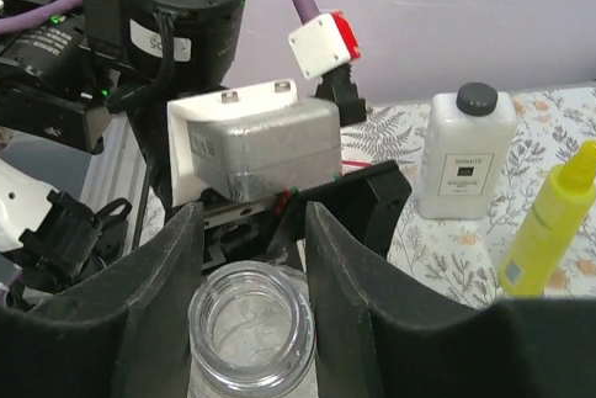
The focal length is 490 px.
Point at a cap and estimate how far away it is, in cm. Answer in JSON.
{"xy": [477, 97], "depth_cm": 44.9}
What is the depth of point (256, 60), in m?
0.709
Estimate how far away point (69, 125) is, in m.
0.258
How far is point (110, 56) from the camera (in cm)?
23.7
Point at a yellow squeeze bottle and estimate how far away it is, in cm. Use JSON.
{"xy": [568, 195], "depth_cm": 38.1}
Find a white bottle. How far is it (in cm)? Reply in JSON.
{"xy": [472, 128], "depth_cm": 45.6}
